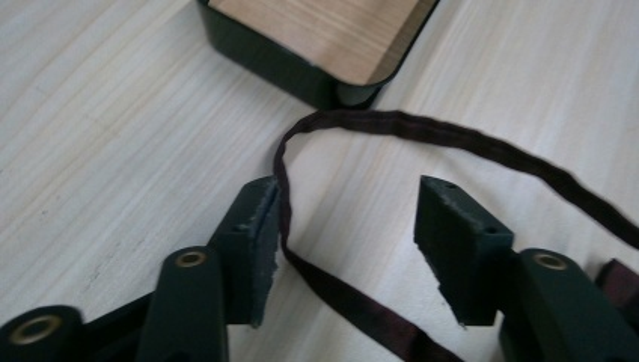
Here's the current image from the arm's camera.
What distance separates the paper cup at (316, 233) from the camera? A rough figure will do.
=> no paper cup in view
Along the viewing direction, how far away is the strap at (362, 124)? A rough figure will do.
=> 15cm
